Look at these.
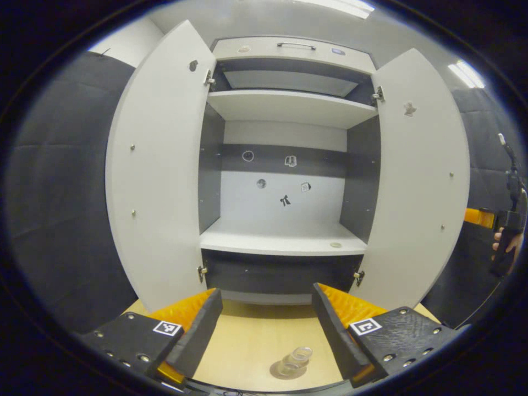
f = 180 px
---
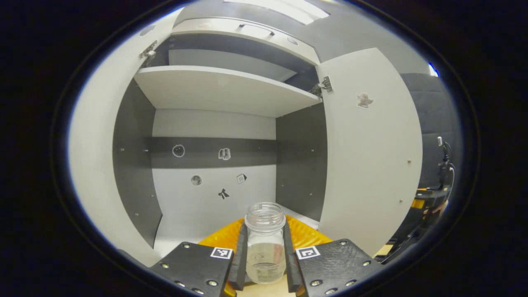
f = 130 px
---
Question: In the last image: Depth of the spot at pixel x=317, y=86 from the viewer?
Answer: 34.3 cm

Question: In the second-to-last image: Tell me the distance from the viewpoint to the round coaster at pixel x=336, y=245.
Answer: 46.0 cm

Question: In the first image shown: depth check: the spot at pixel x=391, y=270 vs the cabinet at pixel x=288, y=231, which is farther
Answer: The cabinet at pixel x=288, y=231

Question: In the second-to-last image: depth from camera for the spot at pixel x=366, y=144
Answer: 47.8 cm

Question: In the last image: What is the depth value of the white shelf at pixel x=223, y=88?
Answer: 28.6 cm

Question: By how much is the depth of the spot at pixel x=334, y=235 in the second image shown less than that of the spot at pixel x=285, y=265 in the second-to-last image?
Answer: 39.4 cm

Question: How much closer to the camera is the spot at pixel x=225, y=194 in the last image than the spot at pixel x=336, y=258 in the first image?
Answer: 17.8 cm

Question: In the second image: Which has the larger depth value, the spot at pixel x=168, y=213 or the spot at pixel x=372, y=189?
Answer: The spot at pixel x=168, y=213

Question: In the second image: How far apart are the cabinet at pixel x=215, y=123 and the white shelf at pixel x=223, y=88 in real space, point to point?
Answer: 19.7 cm

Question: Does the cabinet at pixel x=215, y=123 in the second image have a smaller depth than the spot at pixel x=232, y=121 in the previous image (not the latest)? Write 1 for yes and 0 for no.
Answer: 1

